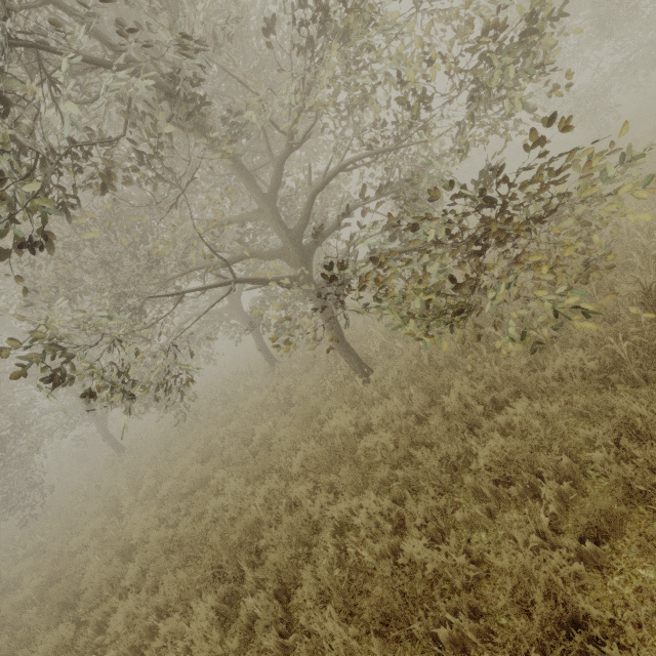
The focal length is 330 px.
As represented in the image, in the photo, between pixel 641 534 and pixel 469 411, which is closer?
pixel 641 534

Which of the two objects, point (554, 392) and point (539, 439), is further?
point (554, 392)

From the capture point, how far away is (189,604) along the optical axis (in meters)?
4.71

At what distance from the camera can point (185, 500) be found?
748 centimetres

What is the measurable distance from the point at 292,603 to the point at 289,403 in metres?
5.57

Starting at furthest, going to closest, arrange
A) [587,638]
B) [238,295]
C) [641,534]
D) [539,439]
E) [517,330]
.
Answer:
1. [238,295]
2. [517,330]
3. [539,439]
4. [641,534]
5. [587,638]

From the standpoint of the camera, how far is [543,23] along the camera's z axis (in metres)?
4.32

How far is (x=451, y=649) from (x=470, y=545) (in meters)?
0.79

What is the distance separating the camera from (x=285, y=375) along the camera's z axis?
11469 mm

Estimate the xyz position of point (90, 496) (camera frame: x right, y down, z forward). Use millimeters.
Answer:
(-9326, 6627, 12891)

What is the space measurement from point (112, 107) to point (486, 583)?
442 inches

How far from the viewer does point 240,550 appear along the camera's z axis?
195 inches

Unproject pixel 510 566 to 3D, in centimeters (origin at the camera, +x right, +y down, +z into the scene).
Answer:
(140, 183, 251)

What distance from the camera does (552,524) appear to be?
3037mm

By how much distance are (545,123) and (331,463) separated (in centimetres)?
517

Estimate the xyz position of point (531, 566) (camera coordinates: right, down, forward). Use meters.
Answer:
(1.55, 1.82, 2.50)

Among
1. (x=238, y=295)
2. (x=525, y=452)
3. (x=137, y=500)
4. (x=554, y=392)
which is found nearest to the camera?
(x=525, y=452)

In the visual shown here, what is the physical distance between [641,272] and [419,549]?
5.62 m

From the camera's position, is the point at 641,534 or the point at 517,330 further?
the point at 517,330

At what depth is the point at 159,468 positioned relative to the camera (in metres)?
9.98

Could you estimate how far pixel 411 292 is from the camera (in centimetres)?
445

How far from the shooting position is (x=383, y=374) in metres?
7.25

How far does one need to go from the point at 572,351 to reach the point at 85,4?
626 cm
